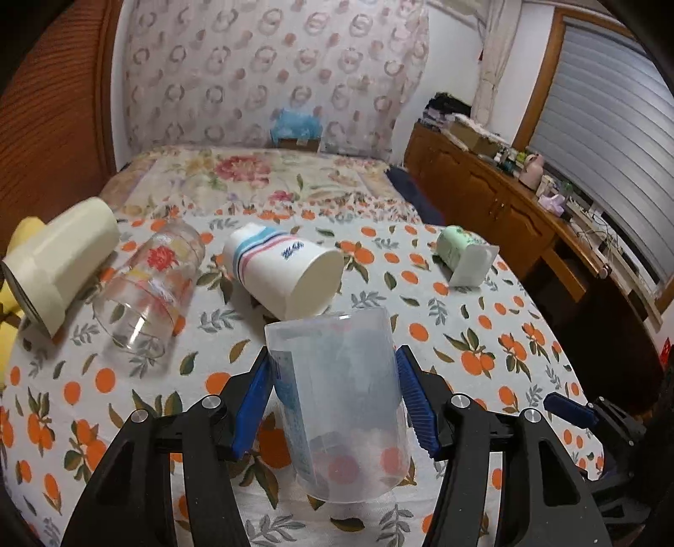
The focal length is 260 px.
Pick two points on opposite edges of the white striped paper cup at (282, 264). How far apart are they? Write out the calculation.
Actual size ≈ 6.0 cm
Edges: (265, 308), (294, 235)
Size in the image = √((294 − 265)² + (308 − 235)²) = 79 px
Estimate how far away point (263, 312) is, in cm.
21.6
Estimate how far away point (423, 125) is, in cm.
179.9
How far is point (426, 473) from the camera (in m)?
0.145
